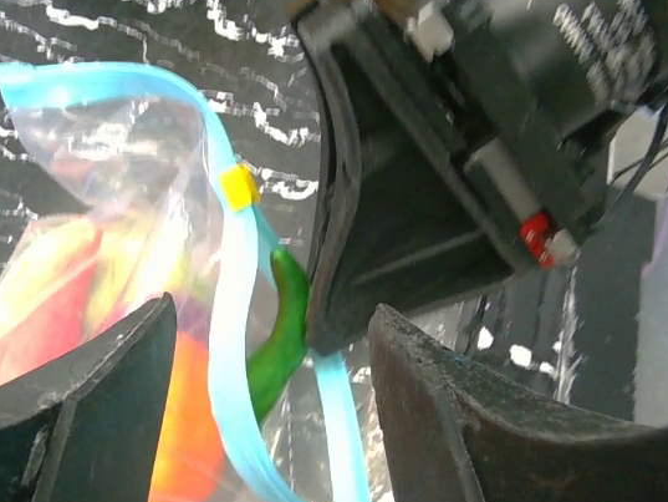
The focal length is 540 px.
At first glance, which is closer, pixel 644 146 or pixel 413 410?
pixel 413 410

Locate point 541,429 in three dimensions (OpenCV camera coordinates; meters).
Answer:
(0.025, 0.022, 0.069)

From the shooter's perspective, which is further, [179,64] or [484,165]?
[179,64]

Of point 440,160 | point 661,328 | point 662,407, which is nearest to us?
point 440,160

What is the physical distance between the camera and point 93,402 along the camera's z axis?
85mm

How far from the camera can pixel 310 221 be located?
42.7cm

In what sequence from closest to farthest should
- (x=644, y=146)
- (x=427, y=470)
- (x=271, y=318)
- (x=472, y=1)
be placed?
(x=427, y=470)
(x=472, y=1)
(x=271, y=318)
(x=644, y=146)

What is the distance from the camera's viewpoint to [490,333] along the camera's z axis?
417mm

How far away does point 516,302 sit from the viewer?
43.2cm

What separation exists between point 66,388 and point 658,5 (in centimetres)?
15.4

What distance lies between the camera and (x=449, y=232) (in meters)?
0.169

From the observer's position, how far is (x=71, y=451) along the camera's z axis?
0.248 feet

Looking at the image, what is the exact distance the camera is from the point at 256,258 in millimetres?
183

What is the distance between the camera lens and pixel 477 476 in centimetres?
7.1

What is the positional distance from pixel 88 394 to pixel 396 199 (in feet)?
0.338

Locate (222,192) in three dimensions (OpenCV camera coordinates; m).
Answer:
(-0.039, -0.020, 0.185)

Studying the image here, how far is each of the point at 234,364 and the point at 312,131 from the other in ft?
1.068

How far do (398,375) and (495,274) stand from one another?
7.4 centimetres

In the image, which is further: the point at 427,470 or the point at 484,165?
the point at 484,165

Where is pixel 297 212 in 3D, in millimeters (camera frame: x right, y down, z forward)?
(-30, -31, 428)

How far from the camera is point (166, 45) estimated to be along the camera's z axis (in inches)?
18.67

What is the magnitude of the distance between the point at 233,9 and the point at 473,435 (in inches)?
20.32

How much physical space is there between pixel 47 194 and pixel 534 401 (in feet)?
1.330
